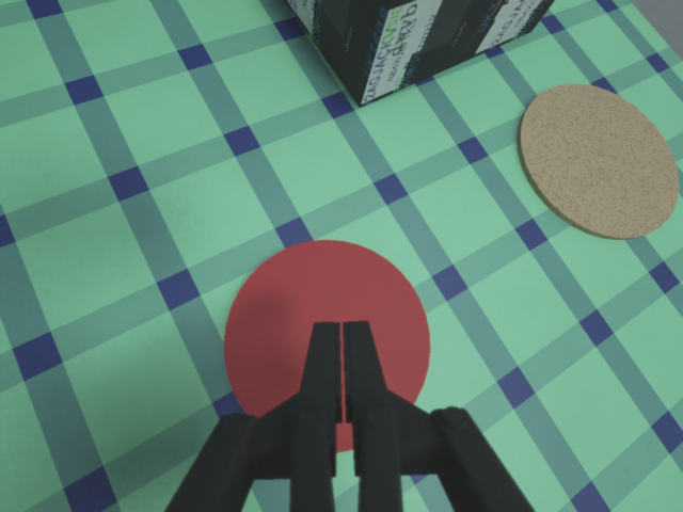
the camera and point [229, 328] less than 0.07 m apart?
no

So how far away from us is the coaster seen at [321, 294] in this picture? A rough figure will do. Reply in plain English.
The coaster seen at [321, 294] has a depth from the camera of 0.16 m.

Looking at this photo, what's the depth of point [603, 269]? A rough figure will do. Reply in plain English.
Along the camera's viewing axis, point [603, 269] is 0.20 m out.

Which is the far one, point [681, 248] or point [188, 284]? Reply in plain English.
In this photo, of point [681, 248] and point [188, 284], the more distant one is point [681, 248].

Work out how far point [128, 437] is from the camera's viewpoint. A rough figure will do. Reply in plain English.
Along the camera's viewing axis, point [128, 437] is 0.14 m out.

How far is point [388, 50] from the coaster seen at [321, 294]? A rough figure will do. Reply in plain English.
distance from point [388, 50] to the coaster seen at [321, 294] is roughly 0.12 m

